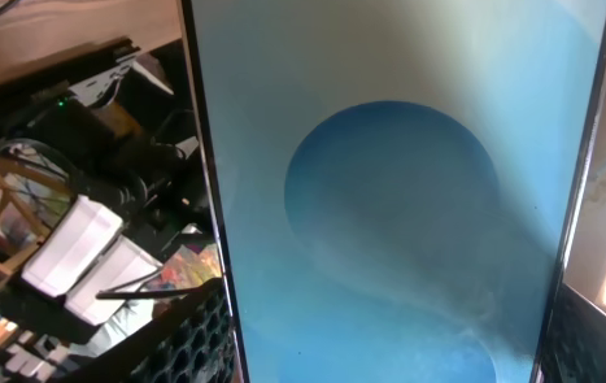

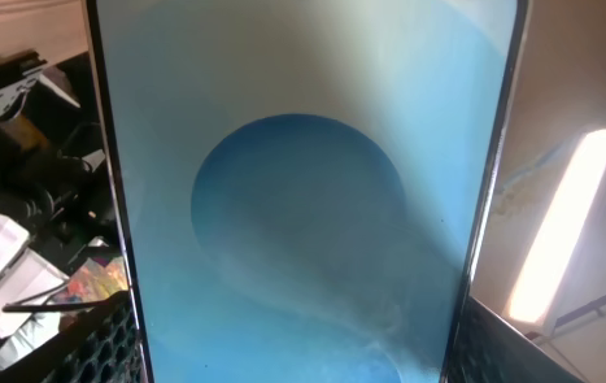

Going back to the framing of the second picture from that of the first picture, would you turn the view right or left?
right
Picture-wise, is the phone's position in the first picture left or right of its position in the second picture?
right
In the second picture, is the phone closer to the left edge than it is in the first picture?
yes
